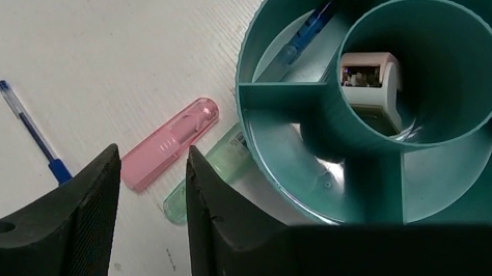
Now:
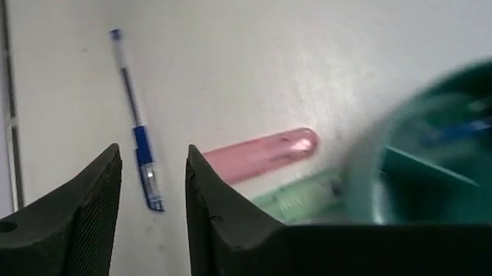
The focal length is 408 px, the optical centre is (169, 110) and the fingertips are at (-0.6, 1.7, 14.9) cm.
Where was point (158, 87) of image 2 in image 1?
[58, 116]
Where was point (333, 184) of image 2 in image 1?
[241, 138]
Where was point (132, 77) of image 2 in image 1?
[31, 117]
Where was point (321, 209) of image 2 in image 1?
[239, 166]
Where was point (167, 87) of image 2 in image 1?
[66, 113]
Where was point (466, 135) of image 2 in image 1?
[311, 39]
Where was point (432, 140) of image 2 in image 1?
[289, 58]
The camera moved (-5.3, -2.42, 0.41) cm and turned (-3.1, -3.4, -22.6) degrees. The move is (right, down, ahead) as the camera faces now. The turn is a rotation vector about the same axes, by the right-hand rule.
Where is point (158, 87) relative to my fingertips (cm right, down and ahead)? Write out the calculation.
Same point in image 1: (58, 116)
Lens distortion: small
With the camera's turn undone = (58, 116) rotated by (3.1, 3.4, 22.6) degrees = (93, 57)
Disparity in x = 93 - 158 = -65 px
Pixels from centre = 93 - 169 = -76 px
Depth = (focal length * move right - pixels from centre * move ahead) / disparity = (408 * (-5.3) - (-76) * 0.41) / (-65) = (-2162.4 - (-31.16)) / (-65) = -2131.24 / (-65) = 32.8 cm
Right of the camera = (x - centre x) * depth / focal length = (158 - 169) * 32.8 / 408 = -0.9 cm
Down from the camera = (y - centre y) * depth / focal length = (87 - 110) * 32.8 / 408 = -1.8 cm
Offset = (right, down, depth) - fingertips = (-0.9, -1.8, 32.8) - (-0.6, 1.7, 14.9) = (-0.3, -3.5, 17.9) cm
Would the fingertips close on that exact spot? no
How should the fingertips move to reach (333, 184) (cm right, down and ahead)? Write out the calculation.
Same point in image 1: (241, 138)
Lens distortion: small
With the camera's turn undone = (241, 138) rotated by (3.1, 3.4, 22.6) degrees = (253, 147)
Disparity in x = 253 - 333 = -80 px
Pixels from centre = 253 - 169 = 84 px
Depth = (focal length * move right - pixels from centre * move ahead) / disparity = (408 * (-5.3) - 84 * 0.41) / (-80) = (-2162.4 - 34.44) / (-80) = -2196.84 / (-80) = 27.5 cm
Right of the camera = (x - centre x) * depth / focal length = (333 - 169) * 27.5 / 408 = 11.1 cm
Down from the camera = (y - centre y) * depth / focal length = (184 - 110) * 27.5 / 408 = 5.0 cm
Offset = (right, down, depth) - fingertips = (11.1, 5.0, 27.5) - (-0.6, 1.7, 14.9) = (11.7, 3.3, 12.6) cm
Would the fingertips close on that exact spot? no
